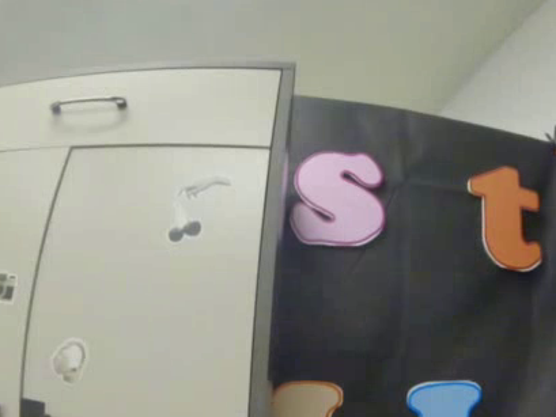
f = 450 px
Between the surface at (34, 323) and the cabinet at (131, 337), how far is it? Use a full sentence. The 3D distance between the cabinet at (131, 337) and the surface at (34, 323) comes to 12.4 centimetres.
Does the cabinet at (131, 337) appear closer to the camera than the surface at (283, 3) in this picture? yes
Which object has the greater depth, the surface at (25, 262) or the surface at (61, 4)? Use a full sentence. Between the surface at (25, 262) and the surface at (61, 4), the more distant from the lens is the surface at (61, 4).
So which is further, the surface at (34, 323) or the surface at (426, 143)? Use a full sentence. Looking at the surface at (34, 323) and the surface at (426, 143), the one further back is the surface at (426, 143).
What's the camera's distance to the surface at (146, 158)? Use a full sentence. From where the picture was taken, the surface at (146, 158) is about 51.0 centimetres away.
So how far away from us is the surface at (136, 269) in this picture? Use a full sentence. Seen from the camera, the surface at (136, 269) lies at a depth of 44.7 centimetres.
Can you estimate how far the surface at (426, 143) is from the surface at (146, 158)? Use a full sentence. The Euclidean distance from the surface at (146, 158) to the surface at (426, 143) measures 67.0 centimetres.
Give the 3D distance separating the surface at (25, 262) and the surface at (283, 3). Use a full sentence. The surface at (283, 3) lies at a distance from the surface at (25, 262) of about 172.0 centimetres.
